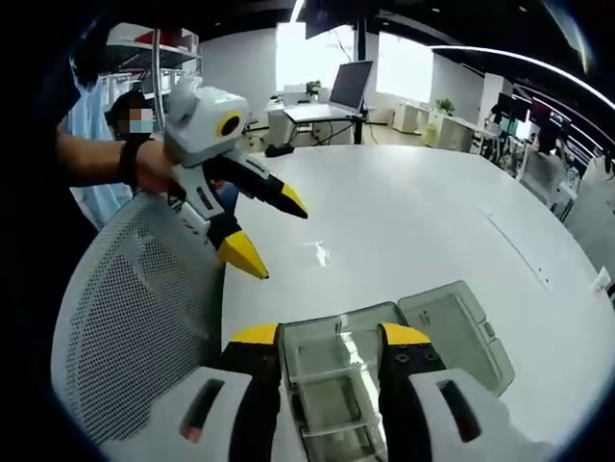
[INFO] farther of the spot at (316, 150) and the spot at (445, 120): The spot at (445, 120).
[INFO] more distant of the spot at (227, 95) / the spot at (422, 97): The spot at (422, 97).
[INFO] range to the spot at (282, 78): 123.7 inches.
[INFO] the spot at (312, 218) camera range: 14.5 inches.
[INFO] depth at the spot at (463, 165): 26.2 inches.
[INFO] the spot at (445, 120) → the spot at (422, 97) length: 58.1 inches.
